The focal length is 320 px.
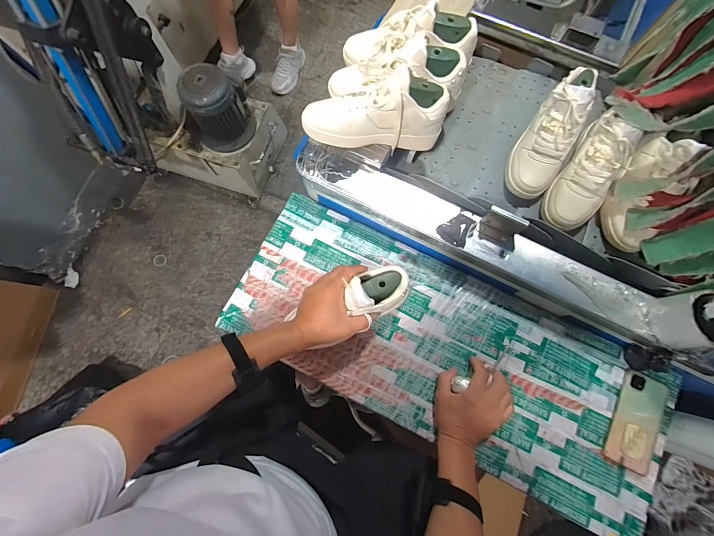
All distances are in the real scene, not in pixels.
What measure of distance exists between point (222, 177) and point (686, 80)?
4.379ft

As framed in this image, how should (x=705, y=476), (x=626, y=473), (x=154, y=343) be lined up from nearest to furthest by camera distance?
(x=626, y=473), (x=705, y=476), (x=154, y=343)

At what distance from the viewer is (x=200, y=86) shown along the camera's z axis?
3.293 feet

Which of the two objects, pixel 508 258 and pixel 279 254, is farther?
pixel 279 254

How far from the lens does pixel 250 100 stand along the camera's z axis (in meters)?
1.237

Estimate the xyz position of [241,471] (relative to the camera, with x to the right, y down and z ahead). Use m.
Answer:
(-0.164, 0.289, 0.448)

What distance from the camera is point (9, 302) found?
3.661 feet

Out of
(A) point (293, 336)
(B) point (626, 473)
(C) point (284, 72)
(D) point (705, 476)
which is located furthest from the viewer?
(C) point (284, 72)

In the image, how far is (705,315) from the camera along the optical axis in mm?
465

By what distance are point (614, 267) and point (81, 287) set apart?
180.0 cm

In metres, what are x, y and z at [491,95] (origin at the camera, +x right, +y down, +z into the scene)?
(0.305, -0.392, 0.716)

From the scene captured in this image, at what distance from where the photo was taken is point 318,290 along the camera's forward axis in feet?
1.680

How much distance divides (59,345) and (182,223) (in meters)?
0.674

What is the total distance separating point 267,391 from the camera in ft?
1.665

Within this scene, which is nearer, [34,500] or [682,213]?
[34,500]

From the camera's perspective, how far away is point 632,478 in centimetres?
54.9

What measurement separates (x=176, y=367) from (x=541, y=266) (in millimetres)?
594

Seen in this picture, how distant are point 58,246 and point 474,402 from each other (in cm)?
162.5

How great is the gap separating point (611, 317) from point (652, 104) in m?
0.392

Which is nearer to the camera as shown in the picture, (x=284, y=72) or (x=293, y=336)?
(x=293, y=336)

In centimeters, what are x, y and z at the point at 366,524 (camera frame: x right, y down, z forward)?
(1.4, 39.9, 49.1)

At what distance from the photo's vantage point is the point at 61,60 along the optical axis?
783mm

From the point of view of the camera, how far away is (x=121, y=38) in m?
0.862
